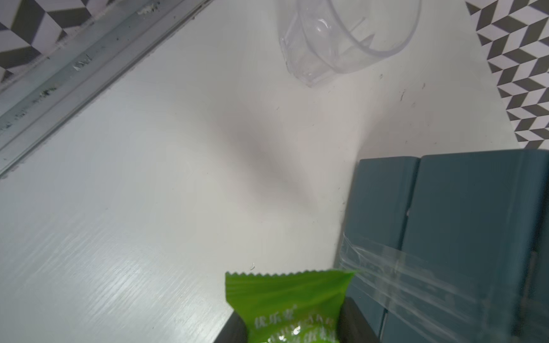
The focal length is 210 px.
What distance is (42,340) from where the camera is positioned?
161mm

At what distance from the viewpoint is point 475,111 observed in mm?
358

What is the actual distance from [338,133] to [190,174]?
0.541 ft

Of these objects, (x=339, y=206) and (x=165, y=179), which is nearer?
(x=165, y=179)

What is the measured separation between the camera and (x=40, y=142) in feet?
0.54

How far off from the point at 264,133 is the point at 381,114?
0.16m

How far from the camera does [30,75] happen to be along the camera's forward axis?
0.17 metres

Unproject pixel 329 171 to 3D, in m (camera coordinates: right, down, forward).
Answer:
(0.064, 0.001, 0.243)

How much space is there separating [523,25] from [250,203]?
438 millimetres

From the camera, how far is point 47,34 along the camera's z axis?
173 mm

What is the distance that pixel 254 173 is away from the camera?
214mm

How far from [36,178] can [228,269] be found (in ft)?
0.54

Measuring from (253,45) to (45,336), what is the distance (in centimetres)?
28.4

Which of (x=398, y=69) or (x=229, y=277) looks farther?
(x=398, y=69)

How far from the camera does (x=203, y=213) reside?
0.651 feet

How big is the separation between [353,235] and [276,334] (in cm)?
18.8

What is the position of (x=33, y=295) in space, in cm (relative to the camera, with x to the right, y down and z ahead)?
(-18.0, 8.7, 16.0)

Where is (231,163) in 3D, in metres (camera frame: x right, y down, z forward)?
(-0.041, -0.007, 0.206)

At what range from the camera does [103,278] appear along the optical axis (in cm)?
17.4

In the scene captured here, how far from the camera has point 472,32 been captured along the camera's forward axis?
0.33 metres

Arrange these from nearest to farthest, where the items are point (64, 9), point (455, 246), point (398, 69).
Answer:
point (455, 246) < point (64, 9) < point (398, 69)

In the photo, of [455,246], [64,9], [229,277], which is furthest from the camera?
[64,9]
